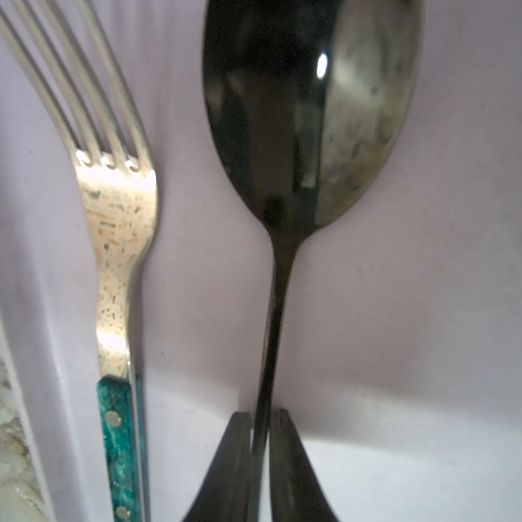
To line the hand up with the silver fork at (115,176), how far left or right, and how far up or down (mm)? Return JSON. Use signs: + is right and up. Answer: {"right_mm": -38, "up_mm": 72}
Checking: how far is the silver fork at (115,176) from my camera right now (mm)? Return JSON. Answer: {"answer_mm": 75}
